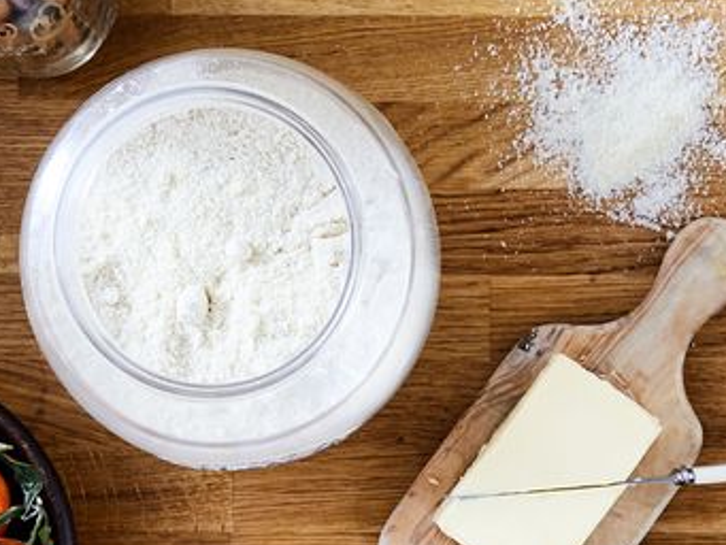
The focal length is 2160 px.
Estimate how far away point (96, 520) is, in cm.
114.6
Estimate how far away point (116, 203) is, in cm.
102.6
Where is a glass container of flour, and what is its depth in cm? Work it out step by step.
Location: (231, 260)
Edges: (81, 107), (375, 409)
Size in the image = √((375 - 81)² + (409 - 107)²) = 421 px
True size ≈ 20.0 cm
Distance = focal length × true size / size in the image = 2160 × 20.0 / 421 = 102.6 cm
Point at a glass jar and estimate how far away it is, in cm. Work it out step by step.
Location: (352, 326)
Edges: (71, 122), (390, 394)
Size in the image = √((390 - 71)² + (394 - 122)²) = 419 px
True size ≈ 20.1 cm
Distance = focal length × true size / size in the image = 2160 × 20.1 / 419 = 103.6 cm
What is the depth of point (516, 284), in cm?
113.7
